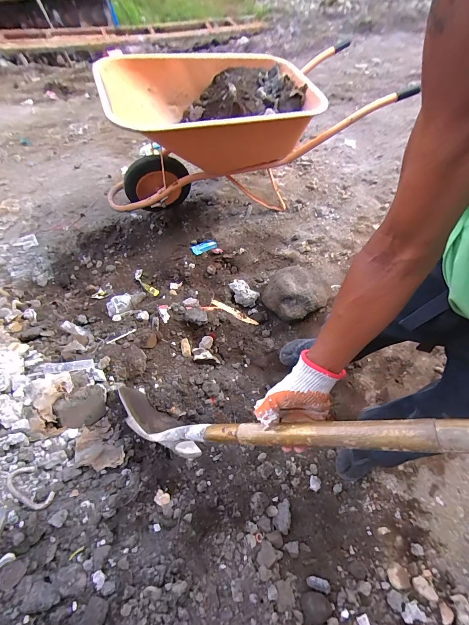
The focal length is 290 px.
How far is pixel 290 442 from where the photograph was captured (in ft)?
1.481

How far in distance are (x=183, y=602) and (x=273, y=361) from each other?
2.394 ft

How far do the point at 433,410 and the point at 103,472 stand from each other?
776mm

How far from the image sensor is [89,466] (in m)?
0.719

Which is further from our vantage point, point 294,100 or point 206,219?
point 206,219

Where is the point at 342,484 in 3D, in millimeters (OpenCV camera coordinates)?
(337, 536, 897)

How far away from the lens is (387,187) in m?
1.544

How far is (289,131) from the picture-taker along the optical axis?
119.3 cm

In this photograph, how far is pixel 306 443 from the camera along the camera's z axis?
42.9cm

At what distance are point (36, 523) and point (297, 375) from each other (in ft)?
2.062

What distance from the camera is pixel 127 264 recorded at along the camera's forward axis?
54.51 inches

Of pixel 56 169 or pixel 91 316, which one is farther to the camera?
pixel 56 169

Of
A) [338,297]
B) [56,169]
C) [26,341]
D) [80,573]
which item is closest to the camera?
[338,297]

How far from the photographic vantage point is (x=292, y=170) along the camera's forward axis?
1.652 metres

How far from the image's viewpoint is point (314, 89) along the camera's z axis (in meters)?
1.219

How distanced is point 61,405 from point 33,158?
1786 mm

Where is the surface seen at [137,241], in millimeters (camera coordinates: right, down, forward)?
(-498, -364, 1475)

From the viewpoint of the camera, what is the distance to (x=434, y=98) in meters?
0.197

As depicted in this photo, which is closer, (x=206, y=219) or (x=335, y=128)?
(x=335, y=128)

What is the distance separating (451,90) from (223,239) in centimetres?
132.0

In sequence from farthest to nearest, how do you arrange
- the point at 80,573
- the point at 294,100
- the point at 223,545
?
the point at 294,100 → the point at 223,545 → the point at 80,573

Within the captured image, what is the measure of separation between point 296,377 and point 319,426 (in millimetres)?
77

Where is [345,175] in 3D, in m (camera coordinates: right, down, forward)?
(0.619, -0.768, 1.605)
